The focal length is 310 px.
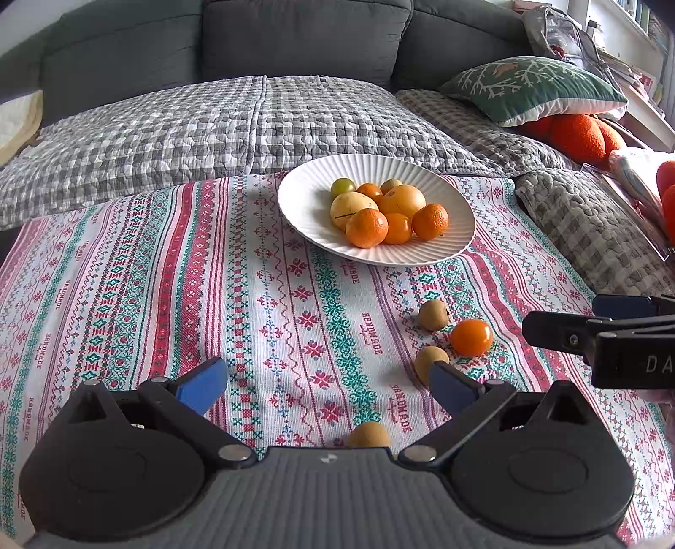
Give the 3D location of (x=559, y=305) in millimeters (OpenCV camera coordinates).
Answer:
(252, 18, 276)

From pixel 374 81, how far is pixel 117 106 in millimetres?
713

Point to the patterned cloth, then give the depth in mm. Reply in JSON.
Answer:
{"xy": [126, 304], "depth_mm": 247}

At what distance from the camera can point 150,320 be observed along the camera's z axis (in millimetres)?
238

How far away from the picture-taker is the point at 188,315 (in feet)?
0.78

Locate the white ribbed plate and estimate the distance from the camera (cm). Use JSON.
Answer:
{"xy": [304, 210], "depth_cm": 31.3}

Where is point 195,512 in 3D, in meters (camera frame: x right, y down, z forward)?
(-0.023, 0.039, 0.042)

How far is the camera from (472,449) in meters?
0.06

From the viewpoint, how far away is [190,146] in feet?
1.20

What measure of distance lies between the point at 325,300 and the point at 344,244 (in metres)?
0.06

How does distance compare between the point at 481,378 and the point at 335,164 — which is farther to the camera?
the point at 335,164

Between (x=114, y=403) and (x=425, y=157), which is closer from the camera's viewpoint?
(x=114, y=403)

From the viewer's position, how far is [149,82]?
0.64m

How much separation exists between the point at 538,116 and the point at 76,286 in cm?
78.6

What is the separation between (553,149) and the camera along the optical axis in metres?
0.46

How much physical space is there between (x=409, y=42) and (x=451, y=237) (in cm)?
78.0

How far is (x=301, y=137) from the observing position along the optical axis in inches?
15.86

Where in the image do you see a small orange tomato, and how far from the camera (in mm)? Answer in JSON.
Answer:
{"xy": [471, 336], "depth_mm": 227}

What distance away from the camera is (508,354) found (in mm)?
230

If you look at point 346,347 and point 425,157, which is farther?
point 425,157
